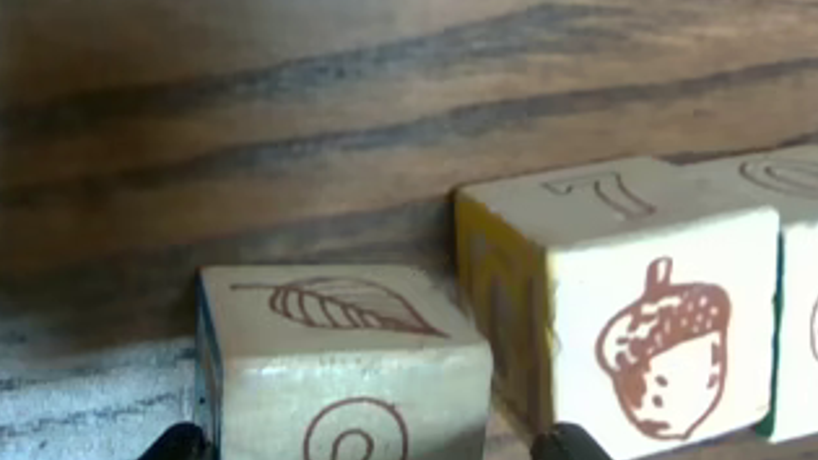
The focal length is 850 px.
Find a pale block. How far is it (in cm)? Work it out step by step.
Location: (346, 365)
Opposite edges: (215, 434), (485, 426)
Size in the image = √((485 − 215)² + (434 − 426)²) = 270 px
Physical size ≈ 3.0 cm
Distance from the camera = focal length × physical size ÷ size in the image = 850 × 3.0 ÷ 270 = 9.4 cm
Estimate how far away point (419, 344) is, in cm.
9.2
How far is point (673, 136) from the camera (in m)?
0.13
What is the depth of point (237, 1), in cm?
10.6
